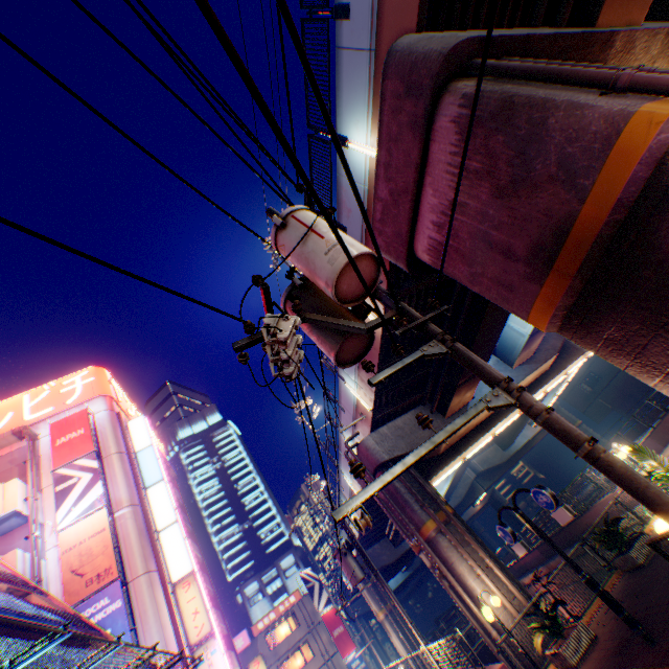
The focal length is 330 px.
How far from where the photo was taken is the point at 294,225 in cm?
469

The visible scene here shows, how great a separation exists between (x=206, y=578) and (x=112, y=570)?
14.7 m

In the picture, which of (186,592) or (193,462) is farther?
(193,462)

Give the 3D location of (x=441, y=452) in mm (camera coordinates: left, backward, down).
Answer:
(-5305, -16562, 5823)

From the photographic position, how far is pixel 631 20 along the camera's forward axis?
7.26 metres

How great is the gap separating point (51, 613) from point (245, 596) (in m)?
61.3

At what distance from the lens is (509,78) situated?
5039mm

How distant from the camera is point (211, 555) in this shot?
65625 mm

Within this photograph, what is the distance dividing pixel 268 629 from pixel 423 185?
155ft

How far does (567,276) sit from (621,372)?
173ft

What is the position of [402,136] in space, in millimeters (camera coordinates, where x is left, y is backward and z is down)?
(-1296, -6332, -3750)

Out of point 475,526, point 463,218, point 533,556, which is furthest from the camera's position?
point 475,526

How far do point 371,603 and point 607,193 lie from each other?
36444 mm

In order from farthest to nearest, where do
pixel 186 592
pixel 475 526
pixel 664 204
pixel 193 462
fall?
pixel 193 462, pixel 475 526, pixel 186 592, pixel 664 204

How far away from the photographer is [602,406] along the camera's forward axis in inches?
1897

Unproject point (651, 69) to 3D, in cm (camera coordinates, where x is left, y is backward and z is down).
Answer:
(-398, -420, -332)

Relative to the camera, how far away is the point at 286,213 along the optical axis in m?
4.84

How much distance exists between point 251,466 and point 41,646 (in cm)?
7706

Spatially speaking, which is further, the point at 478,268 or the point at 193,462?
the point at 193,462

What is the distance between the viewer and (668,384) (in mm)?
4547

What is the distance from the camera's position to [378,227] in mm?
7984

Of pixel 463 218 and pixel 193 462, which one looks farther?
pixel 193 462

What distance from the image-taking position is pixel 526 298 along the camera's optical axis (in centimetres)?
568
